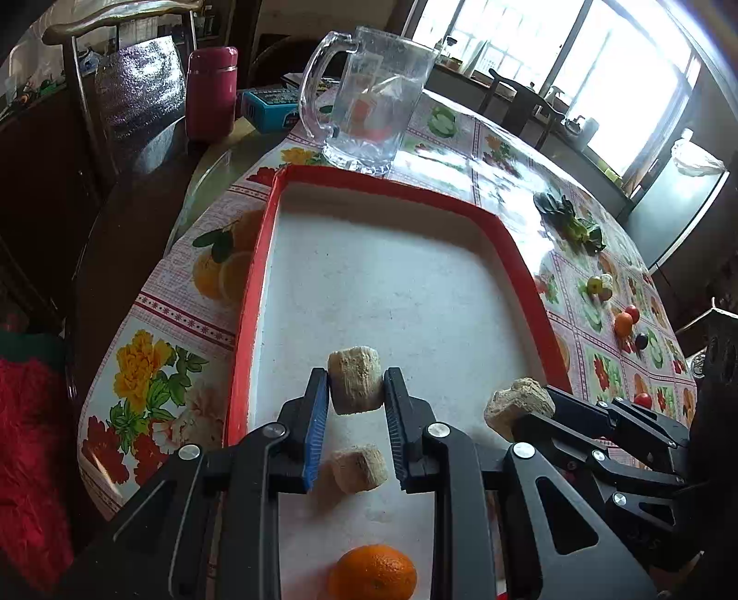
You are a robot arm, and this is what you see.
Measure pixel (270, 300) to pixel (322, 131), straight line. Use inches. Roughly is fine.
That's roughly 7 inches.
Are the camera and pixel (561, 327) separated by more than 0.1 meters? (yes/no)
yes
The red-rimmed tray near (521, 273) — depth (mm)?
The camera is 213 millimeters from the red-rimmed tray near (521, 273).
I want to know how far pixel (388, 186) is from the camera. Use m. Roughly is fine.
0.22 meters.
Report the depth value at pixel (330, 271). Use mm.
Roughly 185 millimeters from the viewpoint.
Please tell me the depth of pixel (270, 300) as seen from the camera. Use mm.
Maybe 161 millimeters.
